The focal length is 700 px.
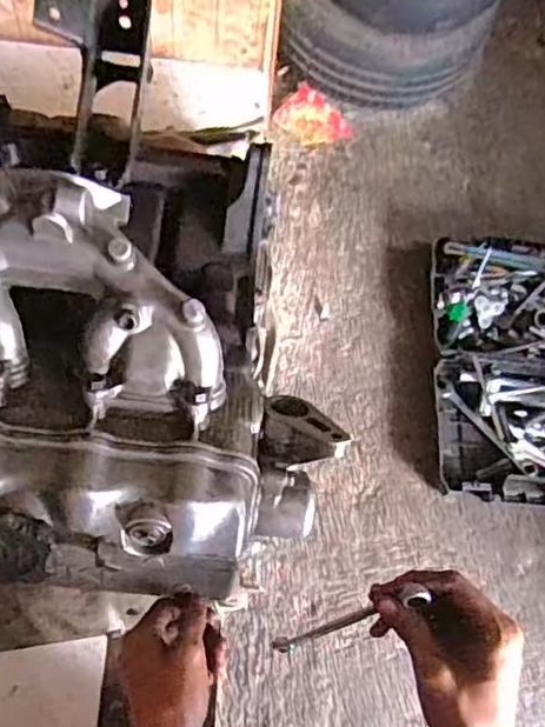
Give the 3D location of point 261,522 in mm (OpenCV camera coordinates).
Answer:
(-9, 126, 518)

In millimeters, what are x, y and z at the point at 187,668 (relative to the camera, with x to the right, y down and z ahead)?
(-57, 207, 434)

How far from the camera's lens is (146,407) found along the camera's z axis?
0.498 meters

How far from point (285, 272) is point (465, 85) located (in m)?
0.726

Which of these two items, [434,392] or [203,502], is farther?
[434,392]

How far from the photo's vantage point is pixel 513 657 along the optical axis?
40.0 cm

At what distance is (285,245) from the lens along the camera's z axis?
5.660 ft

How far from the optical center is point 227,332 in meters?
0.574

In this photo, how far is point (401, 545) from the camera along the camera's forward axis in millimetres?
1430

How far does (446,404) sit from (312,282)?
1.361 ft

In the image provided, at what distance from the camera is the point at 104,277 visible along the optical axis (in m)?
0.494

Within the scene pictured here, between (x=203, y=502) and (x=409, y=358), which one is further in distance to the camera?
(x=409, y=358)

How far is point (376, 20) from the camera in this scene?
70.73 inches

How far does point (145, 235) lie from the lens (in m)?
0.640

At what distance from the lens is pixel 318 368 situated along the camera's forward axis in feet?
5.239

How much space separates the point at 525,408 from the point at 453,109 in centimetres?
84.9

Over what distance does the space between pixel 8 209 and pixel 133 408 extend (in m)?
0.154

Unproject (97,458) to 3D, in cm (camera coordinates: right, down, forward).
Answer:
(-11.9, 6.9, 46.5)

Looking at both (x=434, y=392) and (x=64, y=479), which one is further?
(x=434, y=392)

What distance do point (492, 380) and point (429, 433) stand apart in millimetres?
180

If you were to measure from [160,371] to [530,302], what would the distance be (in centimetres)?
136.5
